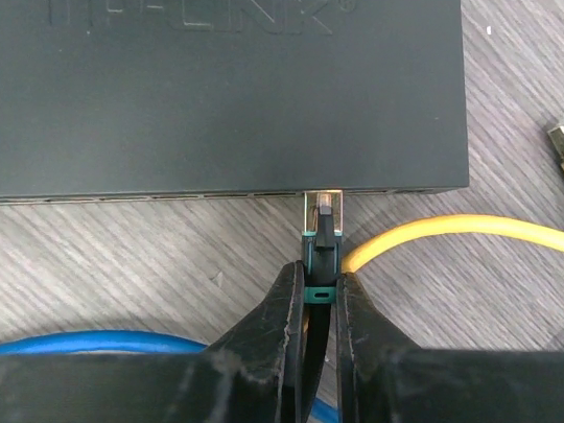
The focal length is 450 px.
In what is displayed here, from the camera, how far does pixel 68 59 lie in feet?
0.41

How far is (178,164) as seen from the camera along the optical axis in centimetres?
12.7

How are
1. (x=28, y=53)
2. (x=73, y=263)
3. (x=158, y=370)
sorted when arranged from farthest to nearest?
(x=73, y=263) > (x=28, y=53) > (x=158, y=370)

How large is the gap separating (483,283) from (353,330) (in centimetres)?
9.2

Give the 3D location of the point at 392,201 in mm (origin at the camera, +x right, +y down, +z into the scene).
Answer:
(39, -4, 157)

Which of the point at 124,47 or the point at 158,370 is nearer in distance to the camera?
the point at 158,370

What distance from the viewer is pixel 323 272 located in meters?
0.13

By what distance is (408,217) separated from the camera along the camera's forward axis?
158mm

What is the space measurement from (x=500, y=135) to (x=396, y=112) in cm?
5.8

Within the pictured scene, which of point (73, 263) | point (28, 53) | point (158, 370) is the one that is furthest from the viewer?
point (73, 263)

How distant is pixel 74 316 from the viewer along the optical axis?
14.6 cm

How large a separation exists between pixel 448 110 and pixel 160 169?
8.5 cm

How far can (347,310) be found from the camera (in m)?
0.10

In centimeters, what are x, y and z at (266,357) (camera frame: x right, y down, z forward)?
(-0.2, 2.5, 7.6)

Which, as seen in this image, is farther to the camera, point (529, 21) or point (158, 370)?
point (529, 21)

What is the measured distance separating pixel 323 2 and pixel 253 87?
3.2 centimetres

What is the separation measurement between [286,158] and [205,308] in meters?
0.06

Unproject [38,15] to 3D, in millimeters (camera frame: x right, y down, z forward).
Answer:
(-62, -50, 125)

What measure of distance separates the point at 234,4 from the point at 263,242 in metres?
0.07

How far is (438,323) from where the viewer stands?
0.16 metres

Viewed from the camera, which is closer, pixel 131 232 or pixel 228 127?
pixel 228 127

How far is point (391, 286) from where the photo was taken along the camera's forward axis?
156mm

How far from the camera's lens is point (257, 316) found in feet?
0.33
